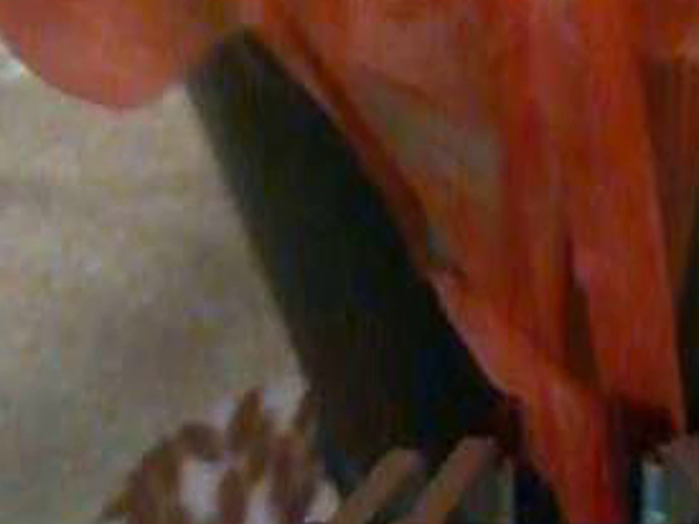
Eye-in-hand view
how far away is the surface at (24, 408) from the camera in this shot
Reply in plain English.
About 532 mm.
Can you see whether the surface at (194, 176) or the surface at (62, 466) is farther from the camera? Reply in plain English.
The more distant is the surface at (194, 176).
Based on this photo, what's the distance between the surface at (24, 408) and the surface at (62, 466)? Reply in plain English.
Around 48 mm.
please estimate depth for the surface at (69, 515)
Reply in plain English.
Depth: 481 mm.
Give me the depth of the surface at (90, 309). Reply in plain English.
Its depth is about 561 mm.
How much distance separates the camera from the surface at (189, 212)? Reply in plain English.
Close to 586 mm.
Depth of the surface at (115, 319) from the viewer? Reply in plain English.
Roughly 551 mm from the viewpoint.
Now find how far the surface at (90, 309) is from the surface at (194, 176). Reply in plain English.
approx 96 mm
